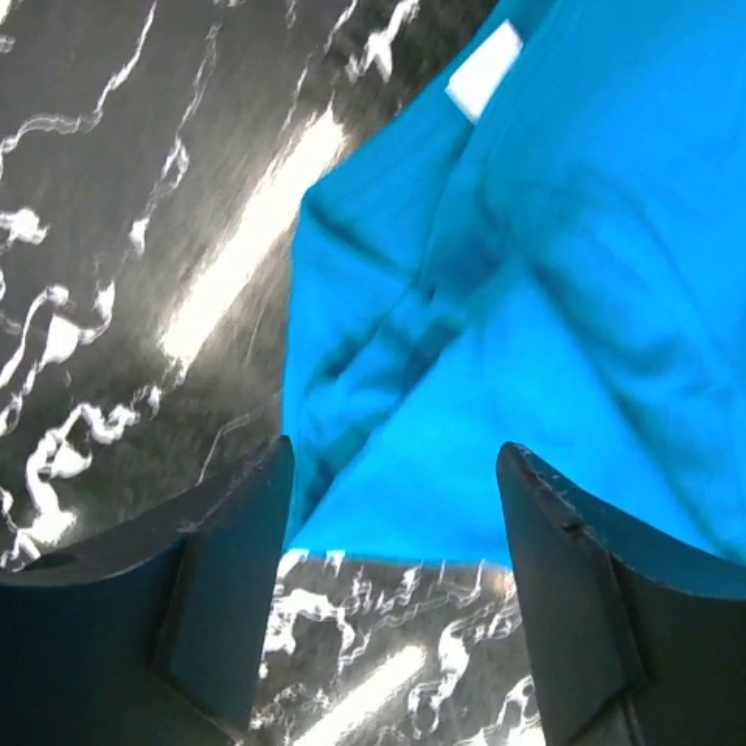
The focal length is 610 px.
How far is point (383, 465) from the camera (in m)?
0.246
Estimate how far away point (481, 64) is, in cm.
19.9
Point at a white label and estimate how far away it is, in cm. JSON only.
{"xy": [474, 81], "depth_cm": 20.2}
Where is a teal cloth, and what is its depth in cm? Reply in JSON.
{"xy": [630, 275], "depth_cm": 22.4}
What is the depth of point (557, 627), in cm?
9.5
